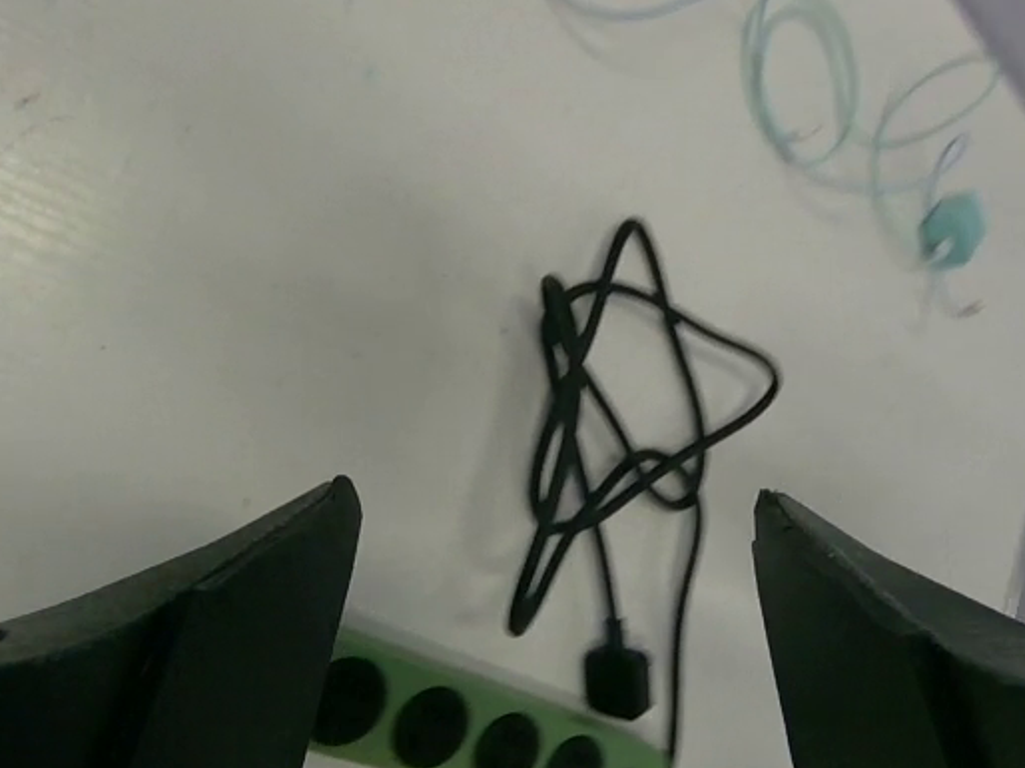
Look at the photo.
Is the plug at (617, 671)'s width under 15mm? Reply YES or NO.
NO
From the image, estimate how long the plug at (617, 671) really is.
around 50mm
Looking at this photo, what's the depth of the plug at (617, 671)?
around 416mm
